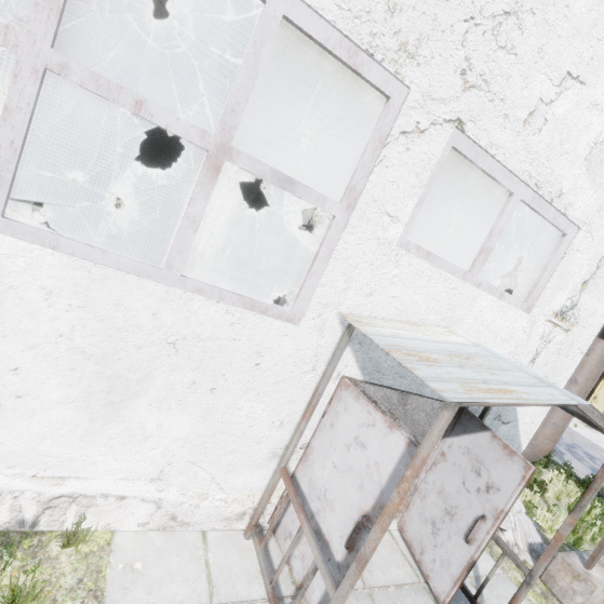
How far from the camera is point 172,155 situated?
18384 millimetres

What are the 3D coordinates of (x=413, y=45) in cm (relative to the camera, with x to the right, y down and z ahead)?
(99, -228, 303)

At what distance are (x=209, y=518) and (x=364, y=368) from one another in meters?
2.50

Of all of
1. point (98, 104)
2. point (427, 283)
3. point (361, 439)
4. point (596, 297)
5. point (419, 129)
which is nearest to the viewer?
point (419, 129)

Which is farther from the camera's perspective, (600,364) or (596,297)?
(600,364)

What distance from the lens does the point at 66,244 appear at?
2604mm

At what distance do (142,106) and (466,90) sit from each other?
3.01 m

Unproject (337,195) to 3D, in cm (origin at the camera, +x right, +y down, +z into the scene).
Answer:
(147, -449, 1434)

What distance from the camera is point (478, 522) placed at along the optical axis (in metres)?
4.45

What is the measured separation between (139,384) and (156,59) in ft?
44.5

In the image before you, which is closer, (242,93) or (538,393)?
(242,93)

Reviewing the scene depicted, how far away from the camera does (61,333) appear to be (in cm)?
278

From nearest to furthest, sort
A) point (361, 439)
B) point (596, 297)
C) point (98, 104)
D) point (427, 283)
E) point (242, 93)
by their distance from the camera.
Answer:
point (242, 93) < point (361, 439) < point (427, 283) < point (596, 297) < point (98, 104)

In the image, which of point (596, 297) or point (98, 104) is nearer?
point (596, 297)

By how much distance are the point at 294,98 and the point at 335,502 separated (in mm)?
10191

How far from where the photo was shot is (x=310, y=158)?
54.7 feet

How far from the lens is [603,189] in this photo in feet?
15.3

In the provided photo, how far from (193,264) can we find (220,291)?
1402 centimetres

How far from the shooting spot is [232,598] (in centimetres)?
357

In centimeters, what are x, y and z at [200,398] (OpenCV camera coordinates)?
(-102, 96, 347)

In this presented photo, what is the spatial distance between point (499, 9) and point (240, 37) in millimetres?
6428

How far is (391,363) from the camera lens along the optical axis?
431 centimetres

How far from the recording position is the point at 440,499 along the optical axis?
504cm
